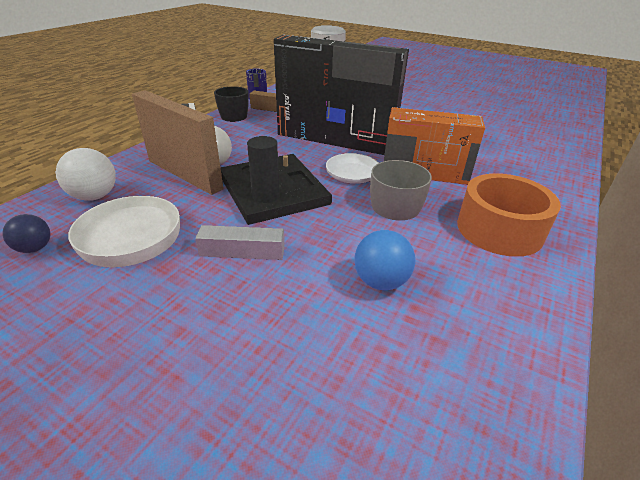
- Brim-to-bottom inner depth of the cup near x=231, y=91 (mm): 42 mm
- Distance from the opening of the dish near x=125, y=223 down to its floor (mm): 13 mm
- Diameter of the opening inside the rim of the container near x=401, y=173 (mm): 67 mm
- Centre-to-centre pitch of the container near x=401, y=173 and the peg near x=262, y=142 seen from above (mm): 161 mm
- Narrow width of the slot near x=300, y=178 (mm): 21 mm
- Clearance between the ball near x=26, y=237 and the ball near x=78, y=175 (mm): 54 mm
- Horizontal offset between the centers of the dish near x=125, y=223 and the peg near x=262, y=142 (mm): 159 mm
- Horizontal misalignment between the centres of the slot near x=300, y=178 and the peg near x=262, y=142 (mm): 58 mm
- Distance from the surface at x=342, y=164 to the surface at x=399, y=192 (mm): 156 mm
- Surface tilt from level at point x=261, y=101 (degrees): 90 degrees
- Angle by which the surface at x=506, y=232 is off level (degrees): 90 degrees
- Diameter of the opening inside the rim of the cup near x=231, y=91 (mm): 52 mm
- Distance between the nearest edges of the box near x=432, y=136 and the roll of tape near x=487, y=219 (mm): 54 mm
